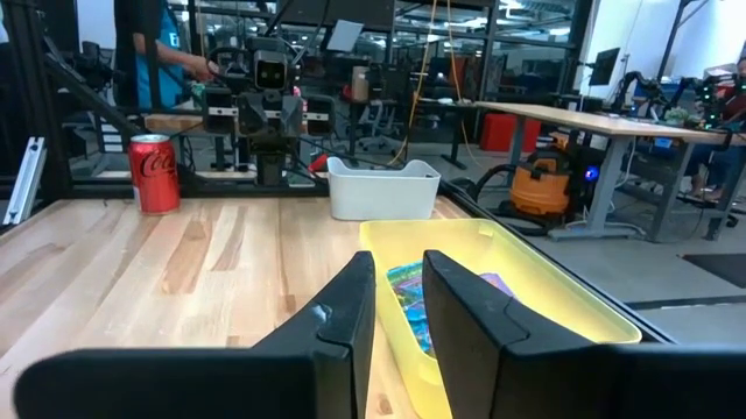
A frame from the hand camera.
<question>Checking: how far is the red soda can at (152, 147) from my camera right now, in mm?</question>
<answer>Approx. 574 mm</answer>
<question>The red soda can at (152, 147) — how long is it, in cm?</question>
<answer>Approx. 12.6 cm</answer>
